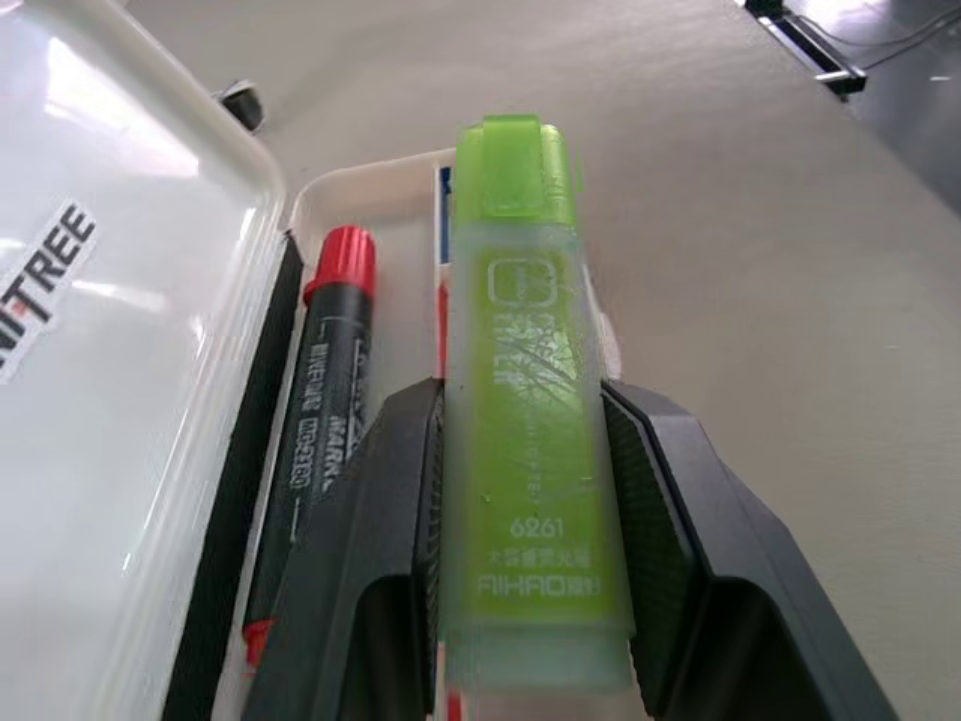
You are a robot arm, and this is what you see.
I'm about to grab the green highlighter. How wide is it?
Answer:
~2.3cm
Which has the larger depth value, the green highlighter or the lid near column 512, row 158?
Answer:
The lid
